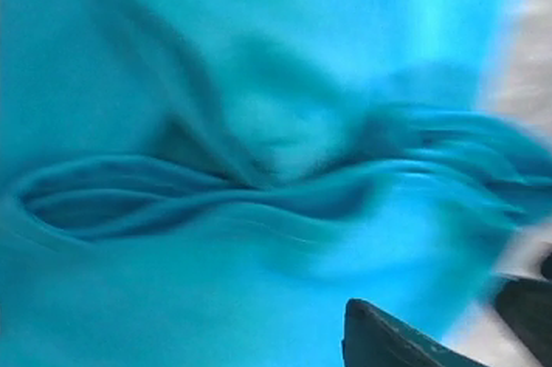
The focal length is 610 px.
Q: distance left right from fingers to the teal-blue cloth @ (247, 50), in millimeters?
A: 22 mm to the right
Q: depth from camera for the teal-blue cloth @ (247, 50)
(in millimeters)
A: 186 mm
